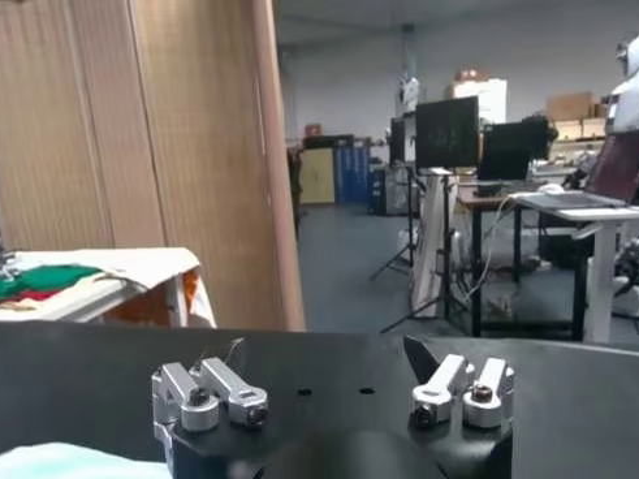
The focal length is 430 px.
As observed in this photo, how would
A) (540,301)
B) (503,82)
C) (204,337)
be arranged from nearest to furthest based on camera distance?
(204,337) < (540,301) < (503,82)

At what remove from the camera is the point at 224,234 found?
1.97 m

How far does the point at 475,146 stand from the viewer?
1.98 meters

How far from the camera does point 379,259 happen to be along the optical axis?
4002mm

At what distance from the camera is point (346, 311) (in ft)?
9.40

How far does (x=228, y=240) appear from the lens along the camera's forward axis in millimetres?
1978

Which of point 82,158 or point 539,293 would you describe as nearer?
point 82,158

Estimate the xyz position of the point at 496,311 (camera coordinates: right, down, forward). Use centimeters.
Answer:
(105.5, 43.1, 257.6)

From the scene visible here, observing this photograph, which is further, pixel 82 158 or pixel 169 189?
pixel 82 158

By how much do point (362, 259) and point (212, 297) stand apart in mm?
2231

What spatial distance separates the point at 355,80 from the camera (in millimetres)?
6802

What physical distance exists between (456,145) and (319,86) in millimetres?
5254

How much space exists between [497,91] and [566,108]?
93.6 cm

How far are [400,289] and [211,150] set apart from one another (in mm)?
1853

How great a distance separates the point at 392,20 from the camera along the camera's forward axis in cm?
657.2

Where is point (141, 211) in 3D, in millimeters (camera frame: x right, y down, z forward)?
(-831, -130, 1965)

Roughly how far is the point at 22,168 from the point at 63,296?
5.487ft

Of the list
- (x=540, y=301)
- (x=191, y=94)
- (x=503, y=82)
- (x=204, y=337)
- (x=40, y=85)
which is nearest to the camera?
(x=204, y=337)

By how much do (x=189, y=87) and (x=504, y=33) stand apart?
6.12 m

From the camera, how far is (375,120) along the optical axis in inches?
272.10

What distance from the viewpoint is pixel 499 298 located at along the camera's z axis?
2747 mm

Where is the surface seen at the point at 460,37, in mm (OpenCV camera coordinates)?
(2101, -3028, 6496)

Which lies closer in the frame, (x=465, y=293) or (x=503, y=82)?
(x=465, y=293)
